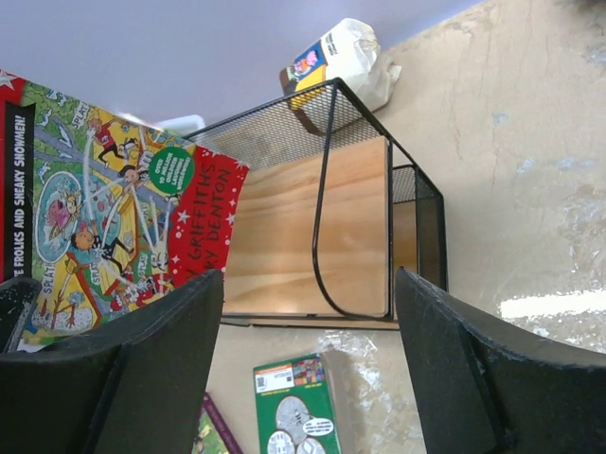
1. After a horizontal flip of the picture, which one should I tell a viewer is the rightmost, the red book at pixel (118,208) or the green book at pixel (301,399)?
the red book
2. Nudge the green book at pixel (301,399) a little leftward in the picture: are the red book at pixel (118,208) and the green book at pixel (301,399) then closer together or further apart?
closer together
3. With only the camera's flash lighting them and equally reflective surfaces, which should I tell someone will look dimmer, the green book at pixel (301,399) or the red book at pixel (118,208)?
the green book
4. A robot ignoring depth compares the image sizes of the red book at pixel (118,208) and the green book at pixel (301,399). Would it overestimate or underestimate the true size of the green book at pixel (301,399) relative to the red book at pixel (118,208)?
underestimate
